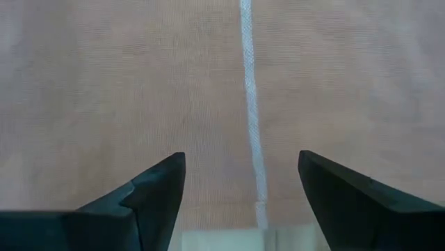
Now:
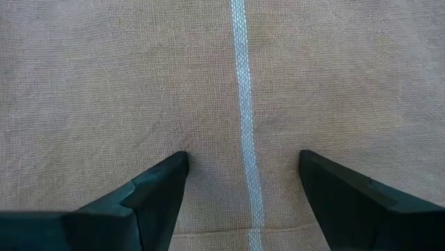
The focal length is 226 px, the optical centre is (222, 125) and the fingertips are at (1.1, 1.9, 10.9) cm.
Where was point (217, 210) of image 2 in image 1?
[226, 187]
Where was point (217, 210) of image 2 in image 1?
[225, 187]
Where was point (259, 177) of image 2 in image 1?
[264, 162]
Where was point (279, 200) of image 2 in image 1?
[282, 179]
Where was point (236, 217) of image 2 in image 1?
[242, 193]
